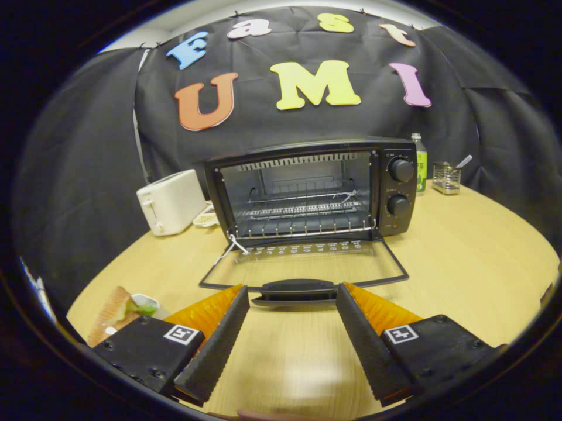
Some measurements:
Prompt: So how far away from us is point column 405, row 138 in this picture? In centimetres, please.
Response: about 63.7 cm

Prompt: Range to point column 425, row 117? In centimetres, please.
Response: about 57.7 cm

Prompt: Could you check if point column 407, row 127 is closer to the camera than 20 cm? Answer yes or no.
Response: no

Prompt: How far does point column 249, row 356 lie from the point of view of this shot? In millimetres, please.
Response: about 146 mm

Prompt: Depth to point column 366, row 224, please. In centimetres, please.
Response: about 29.4 cm

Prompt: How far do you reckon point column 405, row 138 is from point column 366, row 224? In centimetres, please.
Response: about 64.3 cm

